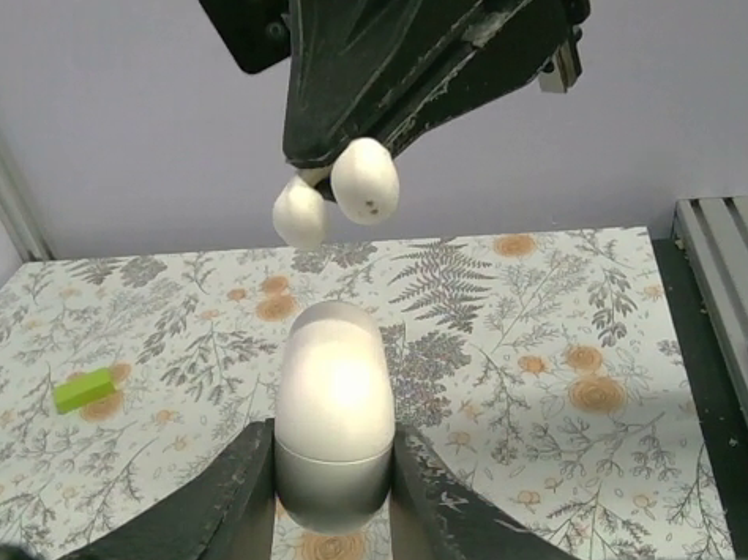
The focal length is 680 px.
**Question:** Would a 2.7 centimeters slot accommodate the smooth white earbud @ (363, 177) widthwise? Format: JSON
**Answer:** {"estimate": true}

**Question:** i need the depth for the smooth white earbud @ (363, 177)
Measure in centimetres. Format: JSON
**Answer:** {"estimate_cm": 13.6}

